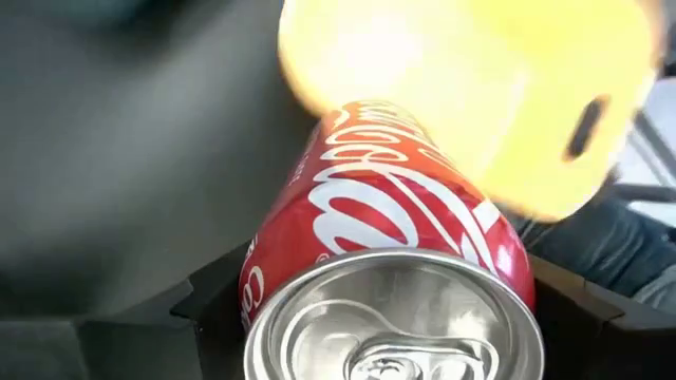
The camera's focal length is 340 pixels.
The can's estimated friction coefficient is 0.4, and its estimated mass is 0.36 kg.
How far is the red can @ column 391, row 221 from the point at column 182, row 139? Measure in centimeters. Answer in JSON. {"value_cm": 27.7}
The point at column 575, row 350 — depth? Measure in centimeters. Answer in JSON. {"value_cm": 6.2}
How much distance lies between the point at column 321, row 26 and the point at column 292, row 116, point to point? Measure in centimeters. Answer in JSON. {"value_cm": 8.2}
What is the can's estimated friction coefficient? The can's estimated friction coefficient is 0.4.
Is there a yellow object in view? Yes, there is a bright yellow object in view.
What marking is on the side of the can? The can has white, flowing script lettering on its side.
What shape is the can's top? Round, with a raised rim
